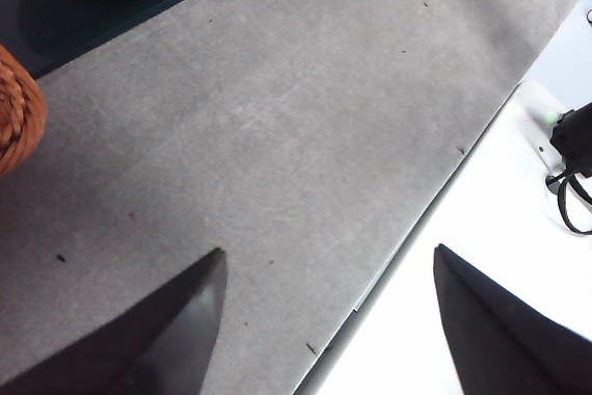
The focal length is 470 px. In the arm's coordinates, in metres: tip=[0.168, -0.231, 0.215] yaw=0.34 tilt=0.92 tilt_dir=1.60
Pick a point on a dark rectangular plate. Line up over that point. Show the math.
Dark rectangular plate: pixel (48, 23)
Going straight down, the gripper lands at: (211, 344)
Offset right in the image: about -0.132 m
Offset up in the image: about 0.187 m
Image right, in the arm's axes = (cos(yaw), sin(yaw)) = (cos(0.34), sin(0.34)) = (0.943, 0.333)
Image up, in the arm's axes = (-sin(yaw), cos(yaw)) = (-0.333, 0.943)
Move = offset right * image right + offset up * image up = -0.132 * (0.943, 0.333) + 0.187 * (-0.333, 0.943) = (-0.187, 0.132) m
Target = tip + move = (0.168, -0.231) + (-0.187, 0.132) = (-0.019, -0.099) m
Length of the move = sqrt((-0.187)^2 + 0.132^2) = 0.229 m
Lined up before moving (within 0.02 m)? 0.229 >= 0.02, so no
